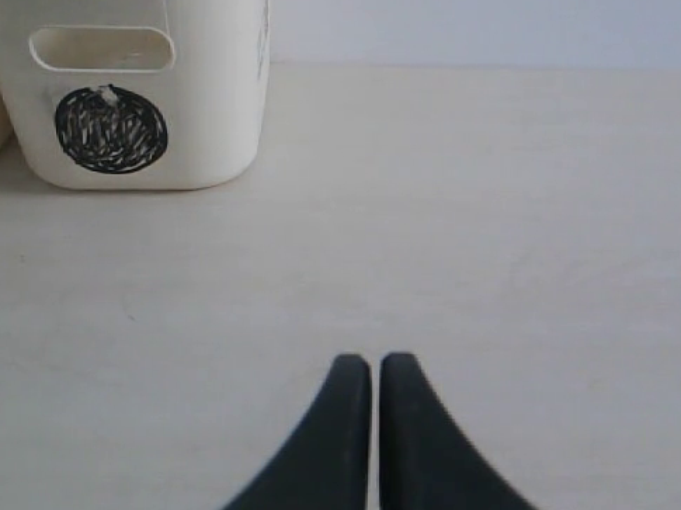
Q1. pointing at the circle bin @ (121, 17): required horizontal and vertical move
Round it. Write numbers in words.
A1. left by fourteen centimetres, up by four centimetres

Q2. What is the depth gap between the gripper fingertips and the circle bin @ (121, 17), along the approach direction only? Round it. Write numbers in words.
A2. thirty-one centimetres

